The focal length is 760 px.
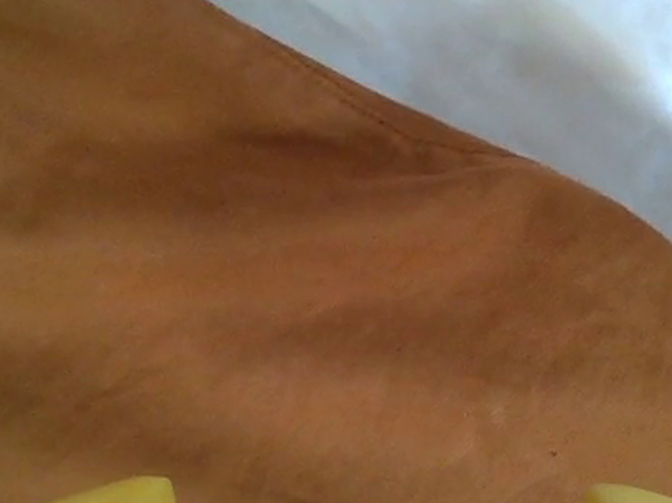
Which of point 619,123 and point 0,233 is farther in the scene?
point 619,123

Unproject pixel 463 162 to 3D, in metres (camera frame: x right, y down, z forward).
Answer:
(0.029, -0.020, 0.171)

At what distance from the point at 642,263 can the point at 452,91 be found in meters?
0.073

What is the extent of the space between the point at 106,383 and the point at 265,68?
0.076 metres

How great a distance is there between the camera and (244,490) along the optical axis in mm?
172

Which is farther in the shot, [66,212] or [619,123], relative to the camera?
[619,123]

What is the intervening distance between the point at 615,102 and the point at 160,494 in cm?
18.2

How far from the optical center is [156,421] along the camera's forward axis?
0.168 m

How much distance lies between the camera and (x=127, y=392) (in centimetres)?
16.7

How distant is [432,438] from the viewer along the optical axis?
17.5cm

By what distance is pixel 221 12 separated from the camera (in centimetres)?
15.7

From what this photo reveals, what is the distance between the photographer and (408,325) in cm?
17.0

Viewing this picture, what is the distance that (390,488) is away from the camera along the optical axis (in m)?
0.175

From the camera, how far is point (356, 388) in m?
0.172

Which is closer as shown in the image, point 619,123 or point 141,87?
point 141,87

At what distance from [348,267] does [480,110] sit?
7.1 centimetres

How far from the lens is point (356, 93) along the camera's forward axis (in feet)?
0.579

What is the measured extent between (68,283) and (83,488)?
0.148 feet

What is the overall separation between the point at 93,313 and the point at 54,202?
2.5 cm

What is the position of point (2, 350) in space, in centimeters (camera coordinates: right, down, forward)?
(-6.9, 2.1, 16.1)

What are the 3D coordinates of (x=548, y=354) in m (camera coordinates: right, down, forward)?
(0.049, 0.024, 0.173)
